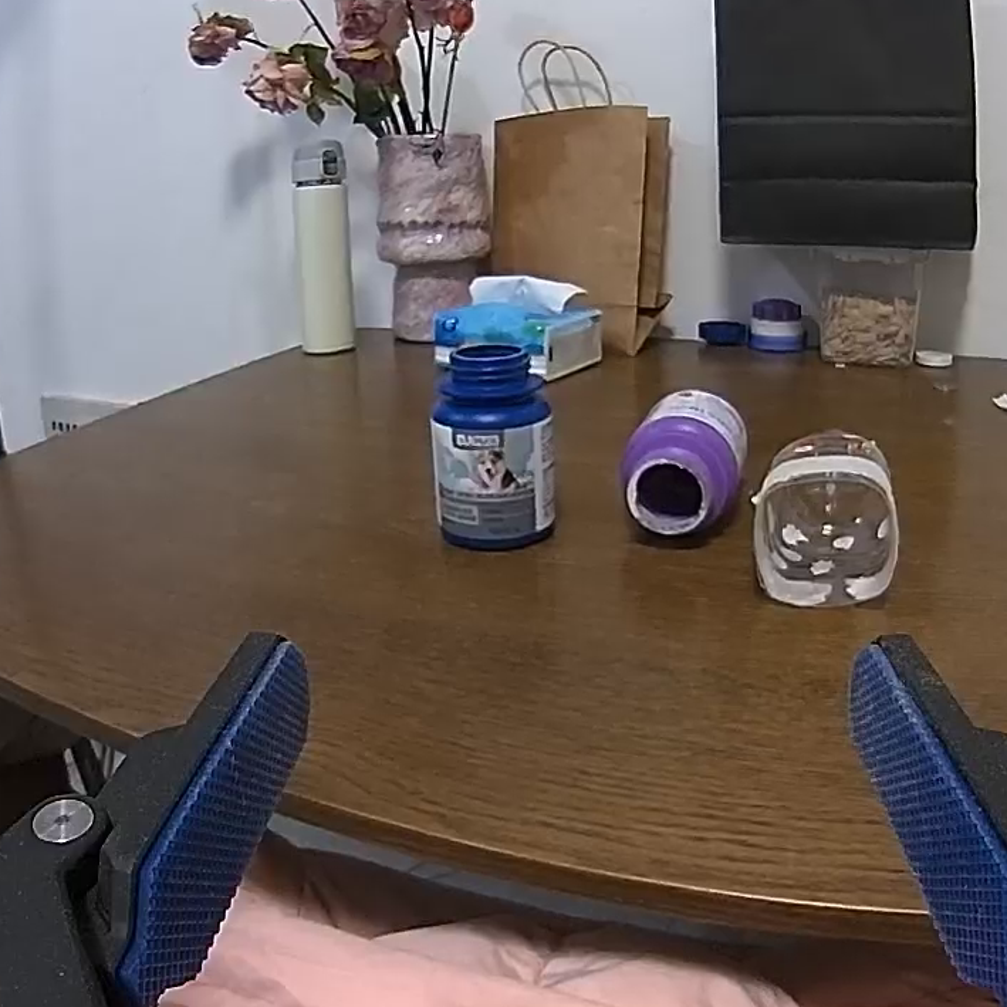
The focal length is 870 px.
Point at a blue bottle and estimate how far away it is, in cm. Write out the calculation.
Position in the image: (493, 419)
Endpoints: (487, 345), (496, 549)
Size in pixels = √((496 - 487)² + (549 - 345)²) = 204 px
Physical size ≈ 10.4 cm
Depth = focal length × physical size / size in pixels = 870 × 10.4 / 204 = 44.4 cm
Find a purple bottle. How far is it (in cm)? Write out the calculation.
Position in the image: (682, 458)
Endpoints: (623, 452), (740, 474)
Size in pixels = √((740 - 623)² + (474 - 452)²) = 119 px
Physical size ≈ 6.2 cm
Depth = focal length × physical size / size in pixels = 870 × 6.2 / 119 = 45.3 cm
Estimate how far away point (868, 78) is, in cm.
74.7
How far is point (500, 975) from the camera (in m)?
0.268
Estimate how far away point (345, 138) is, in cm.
107.5
